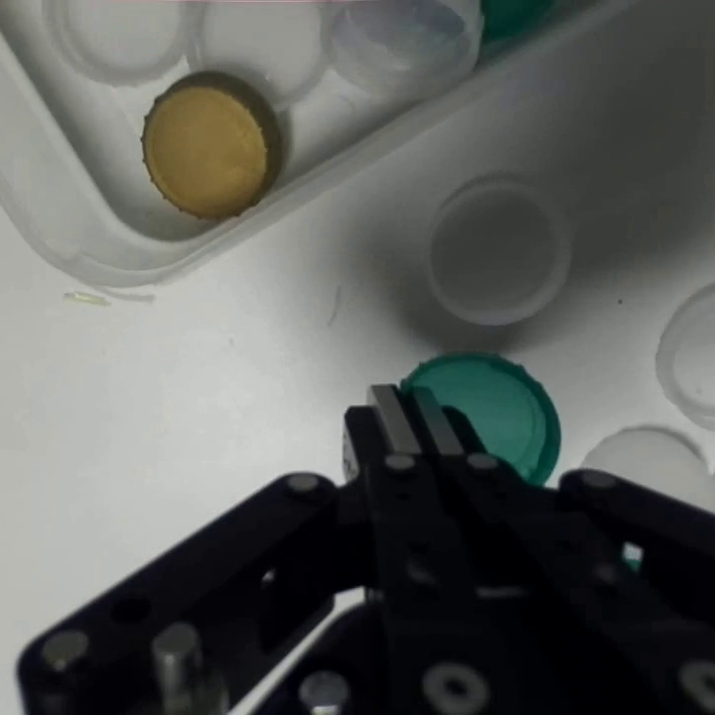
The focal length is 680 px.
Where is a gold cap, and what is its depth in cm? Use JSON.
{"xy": [210, 148], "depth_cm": 18.6}
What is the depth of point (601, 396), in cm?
20.9
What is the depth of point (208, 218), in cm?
20.9
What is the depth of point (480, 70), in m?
0.19
